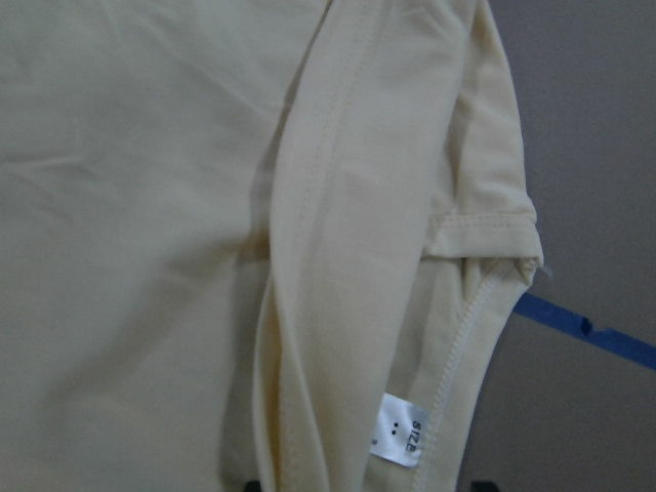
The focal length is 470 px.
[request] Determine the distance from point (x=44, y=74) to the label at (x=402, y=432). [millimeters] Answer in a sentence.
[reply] From point (x=44, y=74) to the label at (x=402, y=432) it is 182 millimeters.
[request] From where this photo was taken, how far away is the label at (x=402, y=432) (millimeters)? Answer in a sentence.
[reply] The estimated depth of the label at (x=402, y=432) from the camera is 166 millimeters.
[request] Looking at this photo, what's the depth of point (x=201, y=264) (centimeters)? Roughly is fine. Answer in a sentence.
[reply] Point (x=201, y=264) has a depth from the camera of 16 centimeters.
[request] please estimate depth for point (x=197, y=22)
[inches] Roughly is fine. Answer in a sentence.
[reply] From where the picture was taken, point (x=197, y=22) is about 8 inches away.
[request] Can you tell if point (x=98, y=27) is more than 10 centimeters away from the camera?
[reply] yes
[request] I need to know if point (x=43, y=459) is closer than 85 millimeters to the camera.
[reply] no
